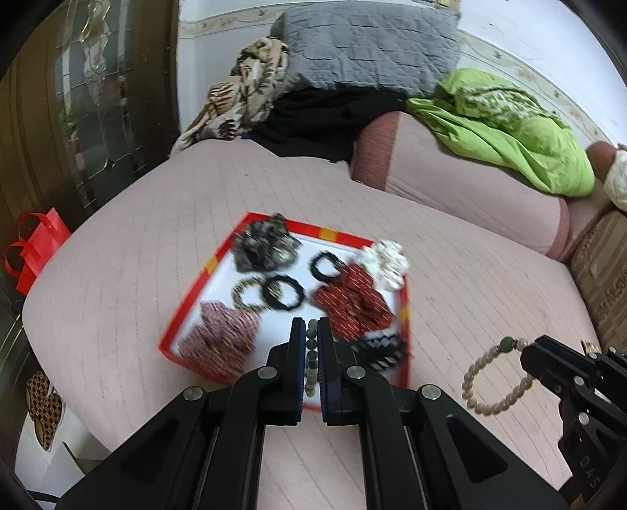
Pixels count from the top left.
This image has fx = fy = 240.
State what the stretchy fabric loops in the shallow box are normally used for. Tying up hair
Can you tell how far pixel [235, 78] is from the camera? Around 59.6 centimetres
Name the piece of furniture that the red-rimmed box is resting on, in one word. Sofa
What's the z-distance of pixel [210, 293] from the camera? Around 29.6 centimetres
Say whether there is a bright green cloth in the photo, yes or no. Yes, there is
